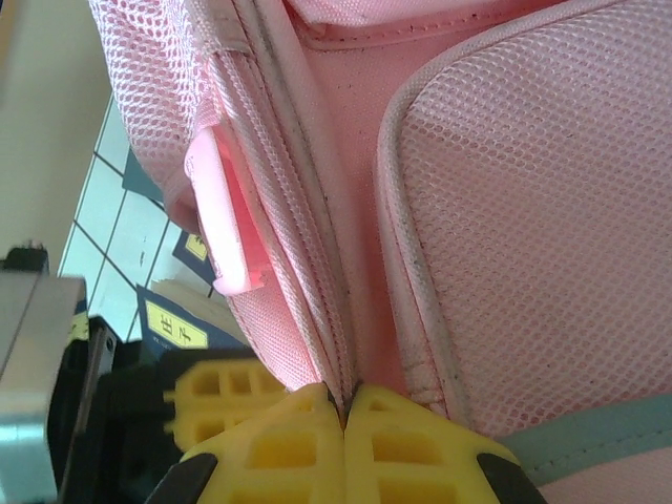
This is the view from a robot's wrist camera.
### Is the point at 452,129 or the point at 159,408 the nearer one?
point at 452,129

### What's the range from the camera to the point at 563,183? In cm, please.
9.8

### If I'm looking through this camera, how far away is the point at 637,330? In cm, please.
9.0

